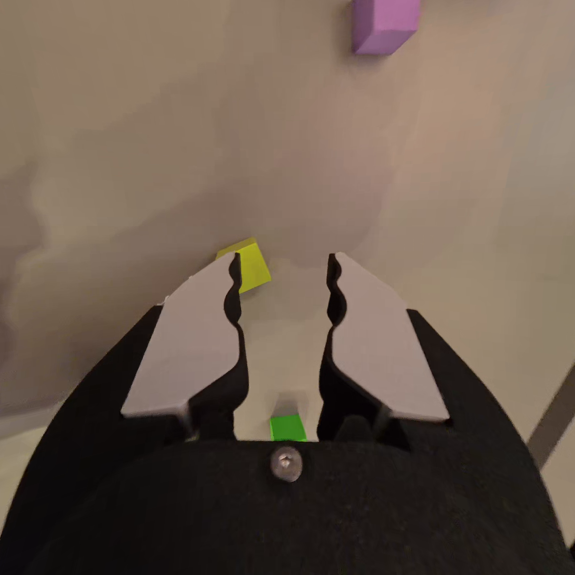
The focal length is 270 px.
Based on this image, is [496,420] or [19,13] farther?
[19,13]

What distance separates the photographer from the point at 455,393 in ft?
0.222

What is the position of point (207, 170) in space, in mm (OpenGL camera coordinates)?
(-49, 71, -160)

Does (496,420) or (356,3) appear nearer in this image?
(496,420)

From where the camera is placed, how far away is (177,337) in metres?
0.080

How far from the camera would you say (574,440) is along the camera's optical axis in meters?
0.322

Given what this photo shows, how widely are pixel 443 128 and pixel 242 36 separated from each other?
0.448ft

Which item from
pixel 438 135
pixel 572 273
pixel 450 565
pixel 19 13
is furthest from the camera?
pixel 572 273

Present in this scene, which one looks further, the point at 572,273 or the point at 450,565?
the point at 572,273

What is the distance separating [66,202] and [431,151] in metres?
0.231

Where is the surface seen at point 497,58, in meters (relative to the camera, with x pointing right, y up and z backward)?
(0.133, 0.146, -0.168)

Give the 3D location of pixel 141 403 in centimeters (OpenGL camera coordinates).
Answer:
(-3.4, -2.7, -6.3)

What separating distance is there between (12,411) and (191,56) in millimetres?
257

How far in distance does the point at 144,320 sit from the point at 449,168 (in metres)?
0.210

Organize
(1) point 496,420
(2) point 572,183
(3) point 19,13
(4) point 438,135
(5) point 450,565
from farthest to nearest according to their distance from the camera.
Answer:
1. (2) point 572,183
2. (4) point 438,135
3. (3) point 19,13
4. (1) point 496,420
5. (5) point 450,565

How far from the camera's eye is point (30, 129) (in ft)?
0.451

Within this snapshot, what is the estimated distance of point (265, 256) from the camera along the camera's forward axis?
0.185 m

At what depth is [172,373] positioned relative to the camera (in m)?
0.070

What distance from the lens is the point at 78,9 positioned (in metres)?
0.125

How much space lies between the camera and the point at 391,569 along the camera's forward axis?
40 mm

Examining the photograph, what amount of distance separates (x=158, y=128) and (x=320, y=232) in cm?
11.5

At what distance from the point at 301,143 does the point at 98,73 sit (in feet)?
0.373

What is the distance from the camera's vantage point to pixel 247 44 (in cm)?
14.2
